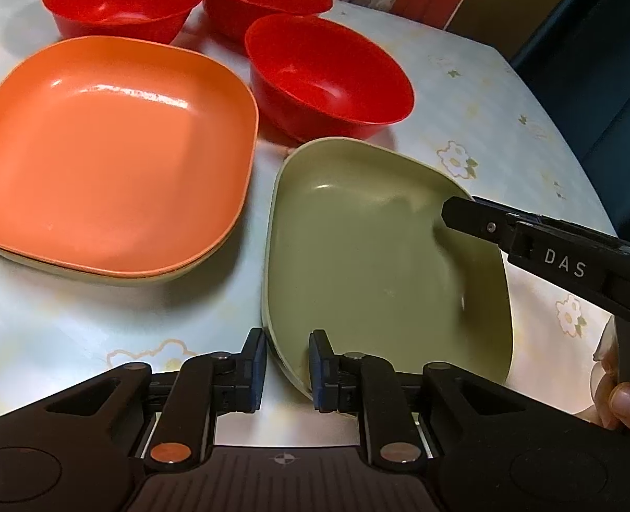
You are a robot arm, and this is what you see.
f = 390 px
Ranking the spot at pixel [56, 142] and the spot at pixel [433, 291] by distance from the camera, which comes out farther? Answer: The spot at pixel [433, 291].
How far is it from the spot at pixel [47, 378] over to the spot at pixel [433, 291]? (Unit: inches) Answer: 7.3 in.
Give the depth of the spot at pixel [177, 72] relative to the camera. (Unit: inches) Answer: 7.4 in.
